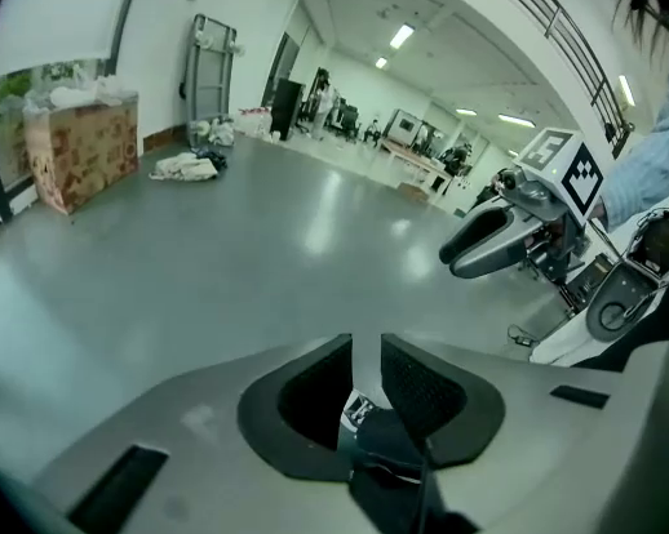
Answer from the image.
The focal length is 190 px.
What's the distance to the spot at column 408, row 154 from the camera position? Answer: Depth: 234.0 centimetres.
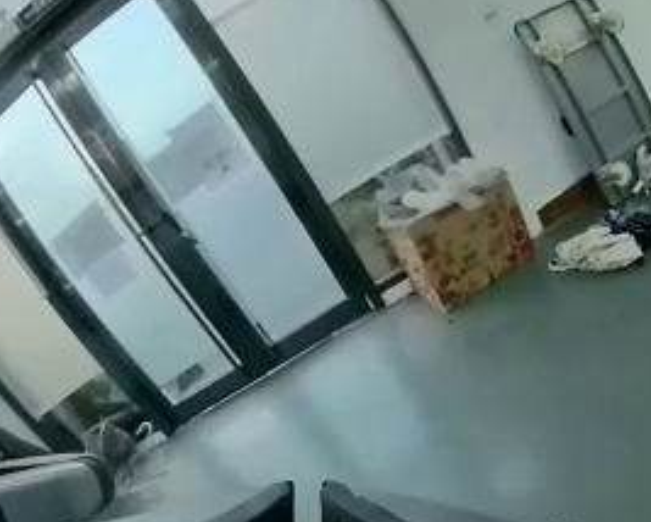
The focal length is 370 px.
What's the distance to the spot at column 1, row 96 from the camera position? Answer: Depth: 165.7 centimetres.
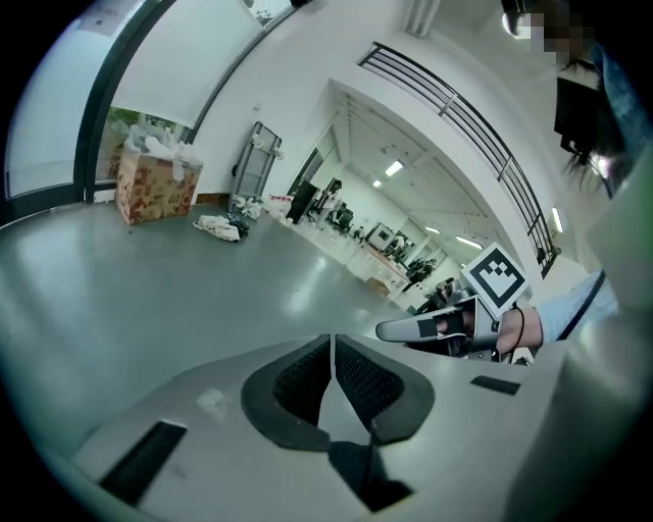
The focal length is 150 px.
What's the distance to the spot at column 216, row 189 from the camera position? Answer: Depth: 153.6 centimetres.
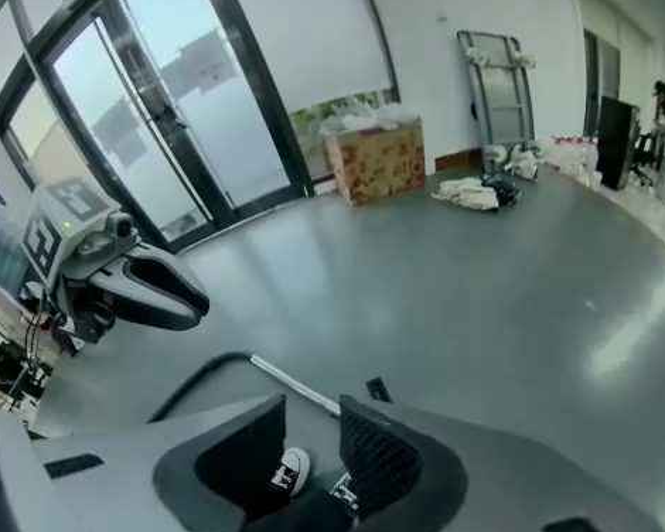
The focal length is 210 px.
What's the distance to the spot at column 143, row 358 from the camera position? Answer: Depth: 89.3 centimetres.
